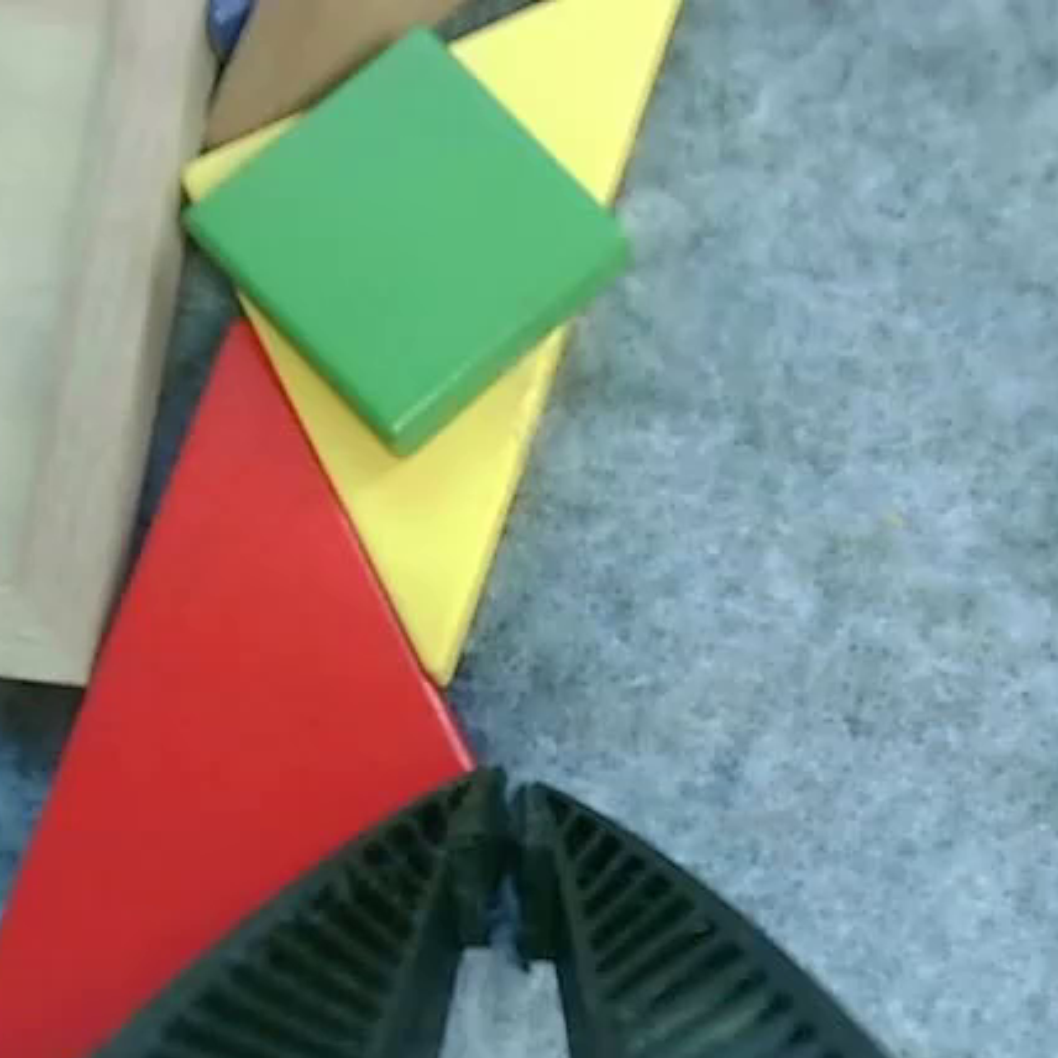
Suppose I mirror this picture across its horizontal axis. Would the red triangle at x=263, y=718 then appear on the right or left? left
Which way, left or right, should the red triangle at x=263, y=718 be pushed, as seen from the camera, to bring it to the middle of the picture? right
